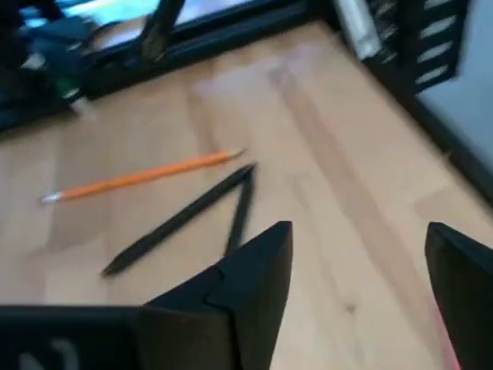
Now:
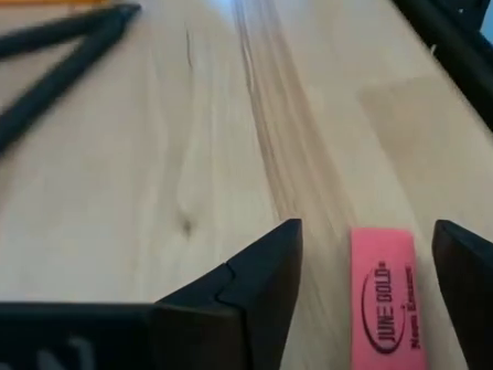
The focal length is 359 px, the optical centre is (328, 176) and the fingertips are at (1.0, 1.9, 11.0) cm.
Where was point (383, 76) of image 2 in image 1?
[422, 187]
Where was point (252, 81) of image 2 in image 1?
[347, 210]
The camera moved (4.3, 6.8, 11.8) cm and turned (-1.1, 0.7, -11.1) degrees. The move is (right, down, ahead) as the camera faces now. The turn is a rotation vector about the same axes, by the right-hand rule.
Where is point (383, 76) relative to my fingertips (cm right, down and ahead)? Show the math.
Same point in image 1: (422, 187)
Lens distortion: small
With the camera's turn undone = (422, 187) rotated by (1.1, -0.7, 11.1) degrees = (414, 198)
Disparity in y = 198 - 76 = 122 px
Pixels from centre = 198 - 176 = 22 px
Depth = (focal length * move down - pixels from centre * move ahead) / disparity = (359 * 6.8 - 22 * 11.8) / 122 = (2441.2 - 259.6) / 122 = 2181.6 / 122 = 17.9 cm
Right of the camera = (x - centre x) * depth / focal length = (383 - 328) * 17.9 / 359 = 2.7 cm
Down from the camera = (y - centre y) * depth / focal length = (76 - 176) * 17.9 / 359 = -5.0 cm
Offset = (right, down, depth) - fingertips = (2.7, -5.0, 17.9) - (1.0, 1.9, 11.0) = (1.7, -6.9, 6.9) cm
If I closed now, would that point be between the fingertips? no
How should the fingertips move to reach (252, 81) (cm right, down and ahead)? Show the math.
Same point in image 1: (347, 210)
Lens distortion: small
With the camera's turn undone = (347, 210) rotated by (1.1, -0.7, 11.1) degrees = (336, 206)
Disparity in y = 206 - 81 = 125 px
Pixels from centre = 206 - 176 = 30 px
Depth = (focal length * move down - pixels from centre * move ahead) / disparity = (359 * 6.8 - 30 * 11.8) / 125 = (2441.2 - 354) / 125 = 2087.2 / 125 = 16.7 cm
Right of the camera = (x - centre x) * depth / focal length = (252 - 328) * 16.7 / 359 = -3.5 cm
Down from the camera = (y - centre y) * depth / focal length = (81 - 176) * 16.7 / 359 = -4.4 cm
Offset = (right, down, depth) - fingertips = (-3.5, -4.4, 16.7) - (1.0, 1.9, 11.0) = (-4.5, -6.3, 5.7) cm
If I closed now, would that point be between the fingertips? no
